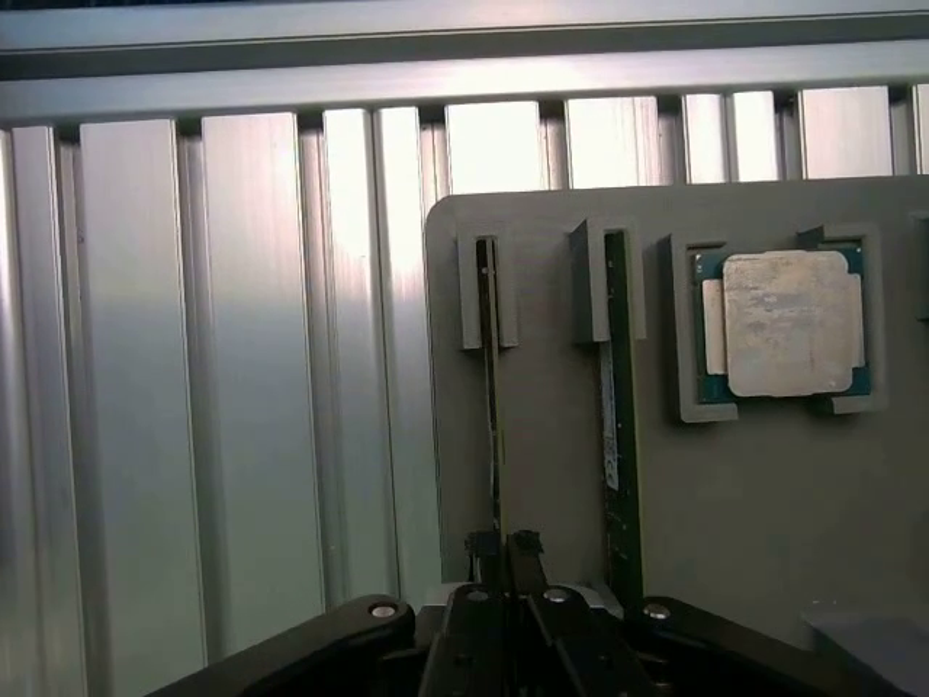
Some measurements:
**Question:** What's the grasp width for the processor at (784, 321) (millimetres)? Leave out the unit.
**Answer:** 49

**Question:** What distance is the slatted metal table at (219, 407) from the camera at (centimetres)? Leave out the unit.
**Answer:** 18.6

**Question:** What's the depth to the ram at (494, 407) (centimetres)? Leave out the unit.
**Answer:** 16.8

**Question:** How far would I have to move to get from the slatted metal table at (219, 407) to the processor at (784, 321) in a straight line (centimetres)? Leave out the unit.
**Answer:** 17.8

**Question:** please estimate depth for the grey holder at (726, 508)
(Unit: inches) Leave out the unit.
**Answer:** 7.1

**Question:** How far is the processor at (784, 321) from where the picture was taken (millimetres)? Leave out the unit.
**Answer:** 168

